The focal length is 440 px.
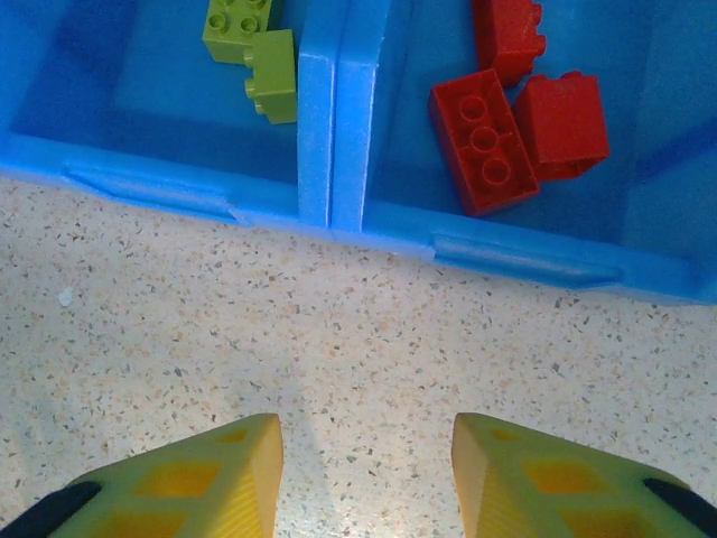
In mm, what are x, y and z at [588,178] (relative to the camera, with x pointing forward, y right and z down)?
(222, 117, -48)

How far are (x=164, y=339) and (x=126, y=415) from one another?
0.139ft

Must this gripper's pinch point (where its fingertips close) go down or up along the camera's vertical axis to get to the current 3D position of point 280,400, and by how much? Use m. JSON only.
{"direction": "down", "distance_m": 0.029}

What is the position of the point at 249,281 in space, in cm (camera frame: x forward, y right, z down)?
(22.6, -5.7, 0.4)

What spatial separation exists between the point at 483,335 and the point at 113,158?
18.5 cm

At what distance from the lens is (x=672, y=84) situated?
0.202 metres

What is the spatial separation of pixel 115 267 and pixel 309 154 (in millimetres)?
145

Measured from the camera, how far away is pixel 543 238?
16.8 cm

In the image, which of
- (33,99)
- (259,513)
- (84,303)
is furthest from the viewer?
(84,303)

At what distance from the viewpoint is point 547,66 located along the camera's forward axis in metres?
0.229

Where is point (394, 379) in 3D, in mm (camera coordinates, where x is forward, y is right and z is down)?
(218, 17, 53)

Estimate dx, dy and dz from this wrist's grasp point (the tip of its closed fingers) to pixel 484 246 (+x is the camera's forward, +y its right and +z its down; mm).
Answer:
(76, 46, -45)

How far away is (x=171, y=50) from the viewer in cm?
23.8

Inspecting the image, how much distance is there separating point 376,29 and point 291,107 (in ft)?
0.339

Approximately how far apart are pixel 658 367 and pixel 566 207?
0.296ft

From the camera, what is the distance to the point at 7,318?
0.228m

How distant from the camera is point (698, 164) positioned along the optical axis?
0.173 meters

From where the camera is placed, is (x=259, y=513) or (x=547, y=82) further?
(x=547, y=82)

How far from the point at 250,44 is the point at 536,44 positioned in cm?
13.7

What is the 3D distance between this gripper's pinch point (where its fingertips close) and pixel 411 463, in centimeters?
13.6

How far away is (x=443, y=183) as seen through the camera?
22.4 centimetres

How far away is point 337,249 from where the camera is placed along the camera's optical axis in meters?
0.226

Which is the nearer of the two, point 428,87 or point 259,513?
point 259,513

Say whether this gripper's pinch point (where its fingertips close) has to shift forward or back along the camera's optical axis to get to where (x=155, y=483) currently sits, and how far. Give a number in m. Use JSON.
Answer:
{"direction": "back", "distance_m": 0.024}

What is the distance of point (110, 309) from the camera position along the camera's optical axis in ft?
0.745

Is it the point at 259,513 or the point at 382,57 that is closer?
the point at 259,513

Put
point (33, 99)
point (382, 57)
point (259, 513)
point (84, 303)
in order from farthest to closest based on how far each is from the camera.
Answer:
point (84, 303), point (33, 99), point (382, 57), point (259, 513)
